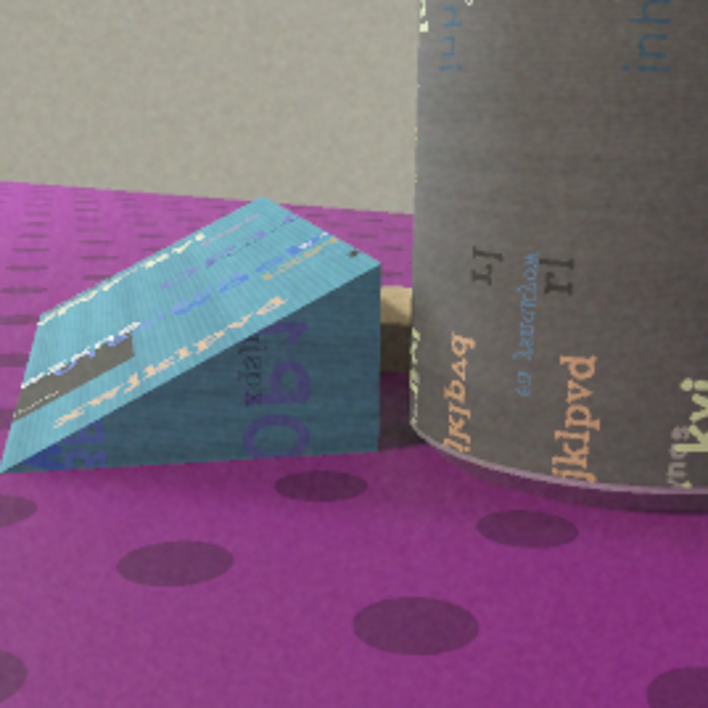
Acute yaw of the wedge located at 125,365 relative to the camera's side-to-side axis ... 77 deg
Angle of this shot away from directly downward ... 78 deg
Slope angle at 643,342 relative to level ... 90 deg
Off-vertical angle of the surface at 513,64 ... 0 deg
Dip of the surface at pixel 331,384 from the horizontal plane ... 90 deg
